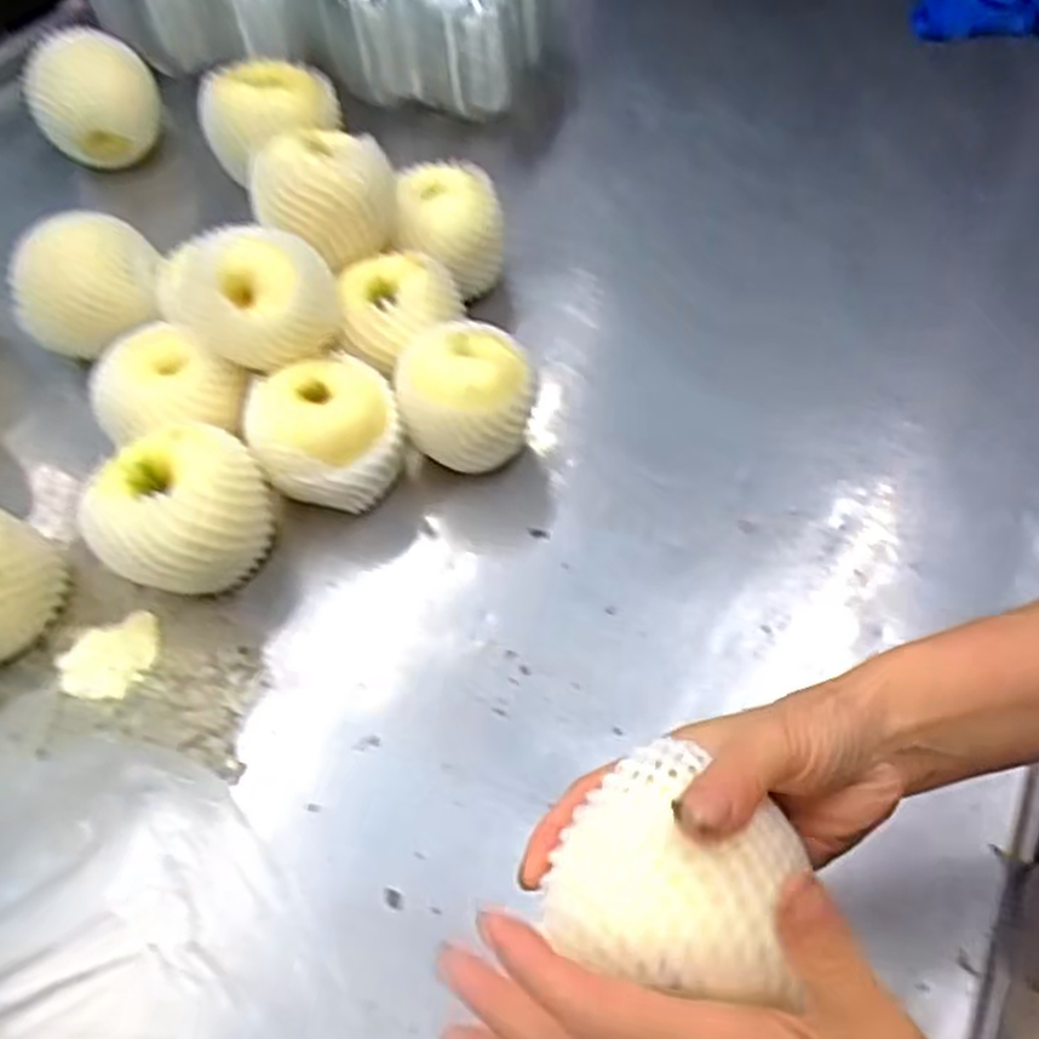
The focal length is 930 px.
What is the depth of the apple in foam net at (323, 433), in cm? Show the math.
Edge pixels: (242, 430), (404, 430)
Physical span ≈ 10.7 cm
Span in pixels = 404 − 242 = 162 px
Distance = focal length × physical span / span in pixels = 930 × 10.7 / 162 = 61.4 cm
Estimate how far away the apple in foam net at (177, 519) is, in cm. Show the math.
Edge pixels: (75, 513), (279, 513)
Physical span ≈ 12.6 cm
Span in pixels = 279 − 75 = 204 px
Distance = focal length × physical span / span in pixels = 930 × 12.6 / 204 = 57.4 cm
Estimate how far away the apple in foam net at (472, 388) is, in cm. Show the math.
Edge pixels: (464, 319), (464, 473)
Physical span ≈ 10.5 cm
Span in pixels = 473 − 319 = 154 px
Distance = focal length × physical span / span in pixels = 930 × 10.5 / 154 = 63.4 cm
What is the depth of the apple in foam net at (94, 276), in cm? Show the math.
Edge pixels: (9, 285), (155, 285)
Physical span ≈ 10.7 cm
Span in pixels = 155 − 9 = 146 px
Distance = focal length × physical span / span in pixels = 930 × 10.7 / 146 = 68.2 cm
